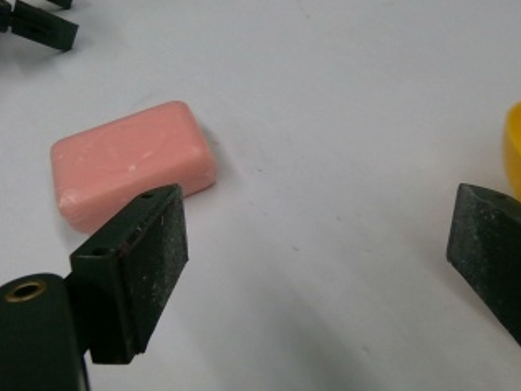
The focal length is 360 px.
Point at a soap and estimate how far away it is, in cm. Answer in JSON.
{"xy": [132, 160], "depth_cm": 17.7}
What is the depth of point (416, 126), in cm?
21.8
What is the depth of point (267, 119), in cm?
22.8
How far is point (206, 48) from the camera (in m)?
0.279
